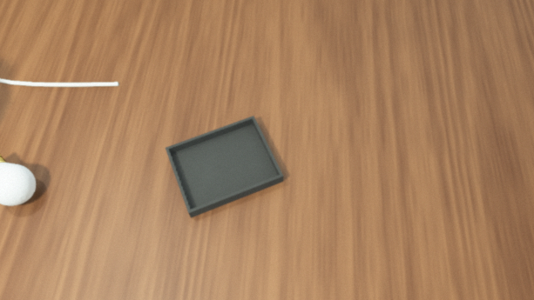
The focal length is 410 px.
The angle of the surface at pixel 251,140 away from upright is 90 degrees.
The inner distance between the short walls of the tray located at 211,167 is 7.1 cm.
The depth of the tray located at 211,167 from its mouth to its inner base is 0.8 cm.
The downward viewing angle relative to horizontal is 61 degrees.
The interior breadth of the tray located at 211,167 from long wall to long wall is 5.5 cm.
